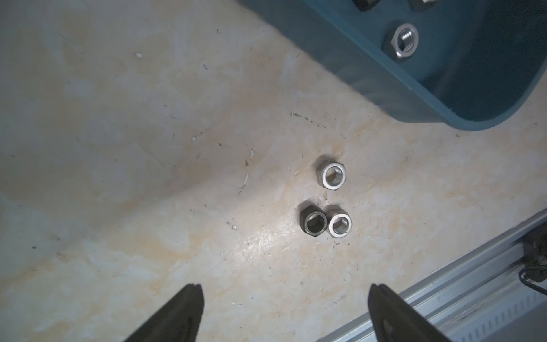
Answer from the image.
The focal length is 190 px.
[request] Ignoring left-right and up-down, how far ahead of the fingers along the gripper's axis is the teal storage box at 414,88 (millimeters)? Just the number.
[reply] 59
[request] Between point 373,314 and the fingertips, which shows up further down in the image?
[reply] point 373,314
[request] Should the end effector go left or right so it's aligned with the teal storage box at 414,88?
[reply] right
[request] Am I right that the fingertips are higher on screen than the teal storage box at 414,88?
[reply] no
